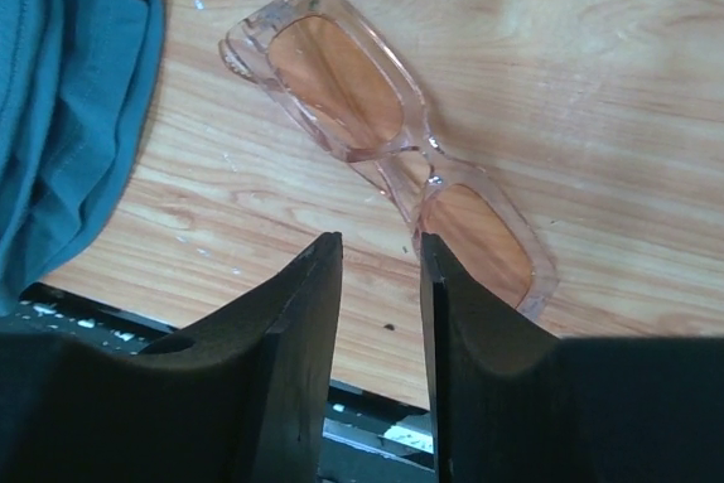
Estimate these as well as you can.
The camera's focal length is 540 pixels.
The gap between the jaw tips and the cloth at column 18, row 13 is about 0.15 m.
